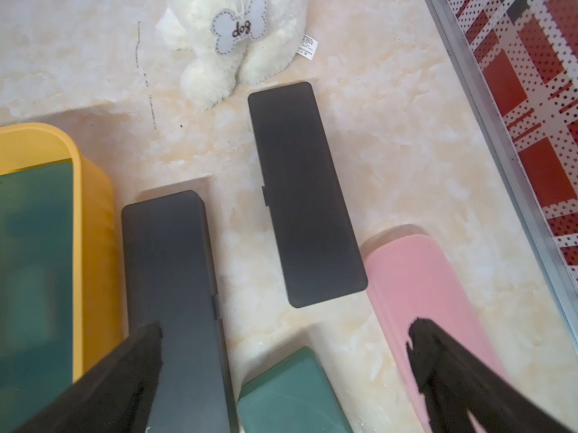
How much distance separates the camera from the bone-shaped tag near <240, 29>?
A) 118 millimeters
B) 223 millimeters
B
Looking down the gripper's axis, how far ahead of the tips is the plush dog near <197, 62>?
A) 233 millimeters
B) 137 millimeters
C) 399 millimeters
A
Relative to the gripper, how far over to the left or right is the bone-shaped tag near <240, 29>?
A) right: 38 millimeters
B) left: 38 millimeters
B
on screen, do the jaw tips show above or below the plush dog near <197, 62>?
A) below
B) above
A
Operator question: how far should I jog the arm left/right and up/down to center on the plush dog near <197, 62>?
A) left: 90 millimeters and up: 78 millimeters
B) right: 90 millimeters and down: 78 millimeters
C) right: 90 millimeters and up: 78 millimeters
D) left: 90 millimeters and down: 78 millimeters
A
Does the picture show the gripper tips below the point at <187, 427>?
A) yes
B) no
B
